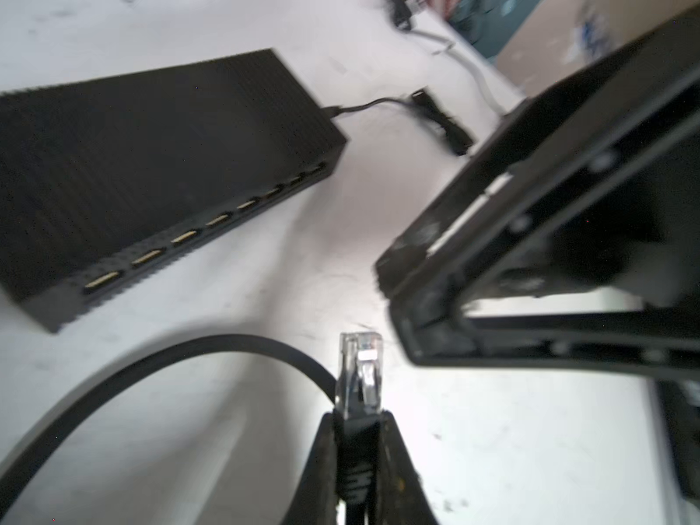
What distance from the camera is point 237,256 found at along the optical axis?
0.444ft

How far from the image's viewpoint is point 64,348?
0.10 metres

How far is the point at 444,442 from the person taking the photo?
0.466ft

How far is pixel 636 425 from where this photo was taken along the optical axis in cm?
20.8

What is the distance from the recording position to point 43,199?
0.296ft

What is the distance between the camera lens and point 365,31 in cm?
26.6

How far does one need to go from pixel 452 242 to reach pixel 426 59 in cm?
30.8

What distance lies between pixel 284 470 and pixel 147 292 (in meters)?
0.08

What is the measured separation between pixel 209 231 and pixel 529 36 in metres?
0.48

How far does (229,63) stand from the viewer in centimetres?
14.4

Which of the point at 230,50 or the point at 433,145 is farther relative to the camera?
the point at 433,145

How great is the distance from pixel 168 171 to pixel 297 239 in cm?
6.1

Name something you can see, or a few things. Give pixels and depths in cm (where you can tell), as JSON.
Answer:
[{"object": "flat black cable", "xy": [119, 377]}, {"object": "clear plastic network plug", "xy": [360, 368]}, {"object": "flat black ribbed switch box", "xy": [119, 173], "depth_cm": 10.3}, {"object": "white tabletop", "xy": [505, 445], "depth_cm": 15.6}]

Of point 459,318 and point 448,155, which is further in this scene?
point 448,155

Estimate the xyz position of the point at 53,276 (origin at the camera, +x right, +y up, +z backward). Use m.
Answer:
(-0.083, -0.004, -0.084)

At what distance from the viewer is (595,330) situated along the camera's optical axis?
0.186ft

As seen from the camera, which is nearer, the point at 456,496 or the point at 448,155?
the point at 456,496

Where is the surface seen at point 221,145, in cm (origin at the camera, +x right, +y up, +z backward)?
(-5.4, 4.6, -12.5)
